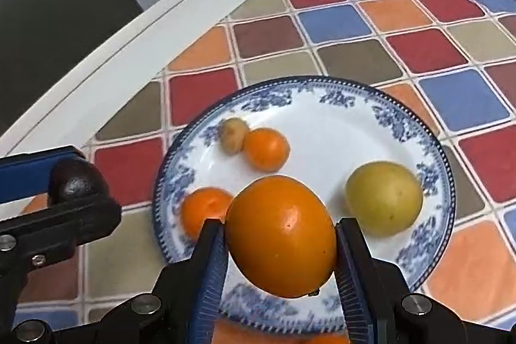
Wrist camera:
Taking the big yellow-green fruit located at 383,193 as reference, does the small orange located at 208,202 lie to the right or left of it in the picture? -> Left
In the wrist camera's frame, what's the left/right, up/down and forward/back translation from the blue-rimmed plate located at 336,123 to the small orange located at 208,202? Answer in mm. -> 92 mm left, 50 mm down and 76 mm back
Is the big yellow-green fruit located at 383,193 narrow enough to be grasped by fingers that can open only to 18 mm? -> Nope
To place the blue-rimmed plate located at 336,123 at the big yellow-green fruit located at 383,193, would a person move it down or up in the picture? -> Down
